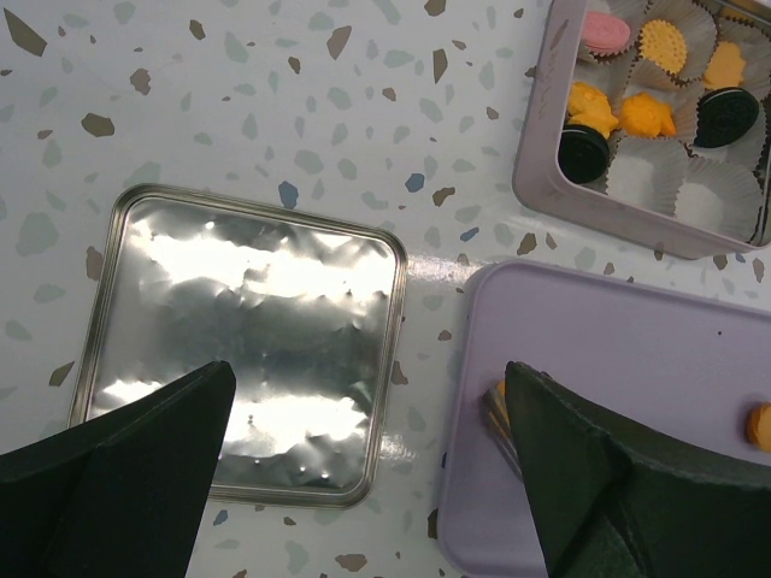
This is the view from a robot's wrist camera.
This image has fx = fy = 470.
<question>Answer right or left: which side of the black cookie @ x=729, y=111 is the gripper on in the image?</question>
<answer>left</answer>
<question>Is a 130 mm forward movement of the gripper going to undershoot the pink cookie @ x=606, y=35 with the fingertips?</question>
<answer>yes</answer>
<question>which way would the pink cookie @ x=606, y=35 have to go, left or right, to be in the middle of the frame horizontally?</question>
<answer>left</answer>
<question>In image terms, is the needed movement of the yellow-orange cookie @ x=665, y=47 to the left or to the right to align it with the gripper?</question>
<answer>left</answer>
